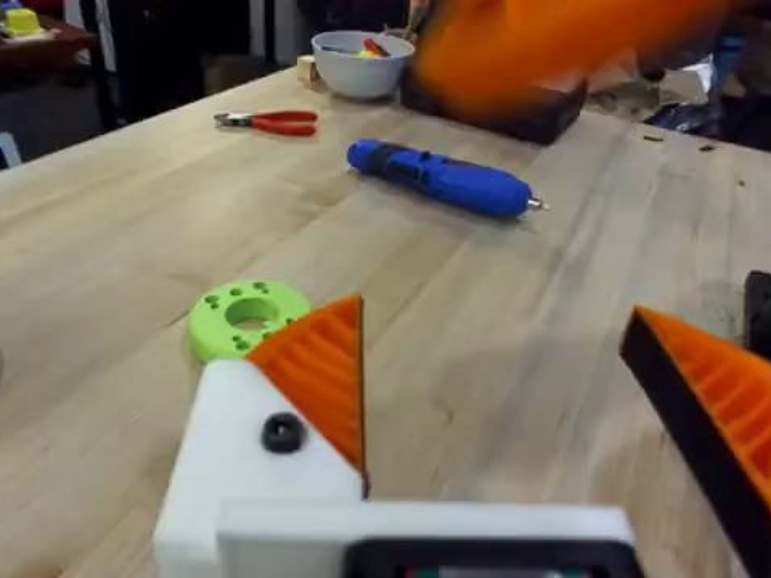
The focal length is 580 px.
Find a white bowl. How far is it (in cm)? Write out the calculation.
Position in the image: (358, 77)
Endpoints: (317, 65), (405, 65)
Size in pixels = 405 - 317 = 88 px
Real size: about 12.7 cm
Distance = focal length * real size / size in pixels = 580 * 12.7 / 88 = 83.7 cm
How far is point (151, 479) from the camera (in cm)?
32.8
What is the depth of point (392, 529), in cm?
10.0
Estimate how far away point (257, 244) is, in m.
0.53
